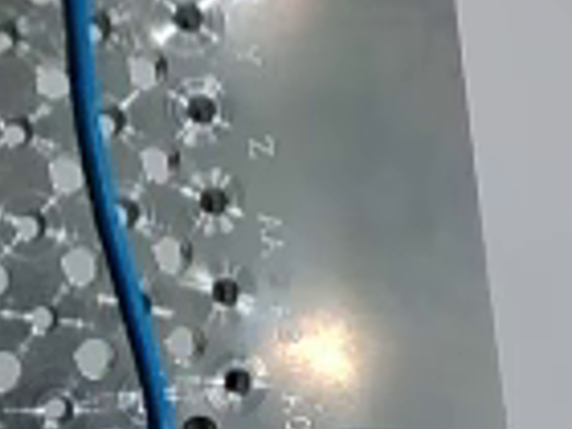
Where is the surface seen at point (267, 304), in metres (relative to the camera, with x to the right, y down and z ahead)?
(-0.004, 0.020, 0.271)

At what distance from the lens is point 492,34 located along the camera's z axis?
305 mm

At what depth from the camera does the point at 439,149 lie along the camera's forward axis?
0.936ft

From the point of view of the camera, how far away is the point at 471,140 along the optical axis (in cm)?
28.7

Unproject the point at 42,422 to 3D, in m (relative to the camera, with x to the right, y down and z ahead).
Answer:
(-0.052, 0.044, 0.255)

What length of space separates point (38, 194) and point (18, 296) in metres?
0.022

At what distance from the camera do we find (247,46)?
0.275 m

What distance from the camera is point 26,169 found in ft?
0.848

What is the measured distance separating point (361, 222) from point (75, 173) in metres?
0.065

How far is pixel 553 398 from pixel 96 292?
0.388 feet

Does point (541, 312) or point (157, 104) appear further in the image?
point (541, 312)

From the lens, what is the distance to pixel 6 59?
0.259 metres

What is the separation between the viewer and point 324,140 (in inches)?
10.94

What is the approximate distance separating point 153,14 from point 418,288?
0.085 meters

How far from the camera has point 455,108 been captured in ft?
0.942

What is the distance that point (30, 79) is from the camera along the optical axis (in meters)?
0.260

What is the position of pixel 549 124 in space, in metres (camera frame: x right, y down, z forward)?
(0.063, -0.021, 0.307)

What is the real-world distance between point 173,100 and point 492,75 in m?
0.082

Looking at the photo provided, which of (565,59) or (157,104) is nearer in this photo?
(157,104)

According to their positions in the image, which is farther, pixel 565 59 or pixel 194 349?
pixel 565 59

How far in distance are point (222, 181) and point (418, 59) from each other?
53mm
